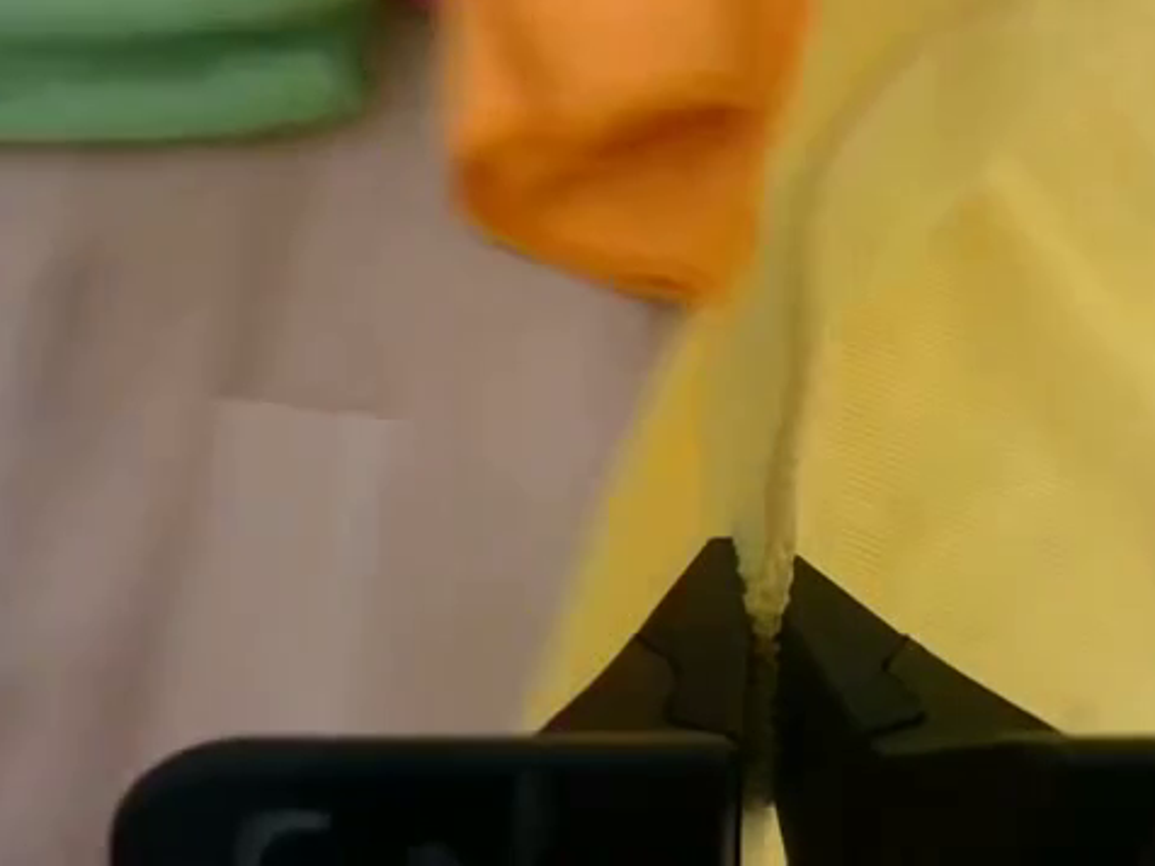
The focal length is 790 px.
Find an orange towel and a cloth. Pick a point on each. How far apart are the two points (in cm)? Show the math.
Orange towel: at (615, 86), depth ≈ 18.2 cm
Cloth: at (42, 66), depth ≈ 19.0 cm
Offset across the image ≈ 14.1 cm
Depth offset = 19.0 − 18.2 = 0.8 cm
Total distance = √(offset across the image² + depth offset²) = √(14.1² + 0.8²) = 14.1 cm
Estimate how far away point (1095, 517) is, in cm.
19.4
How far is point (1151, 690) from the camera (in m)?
0.19
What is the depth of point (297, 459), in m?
0.19
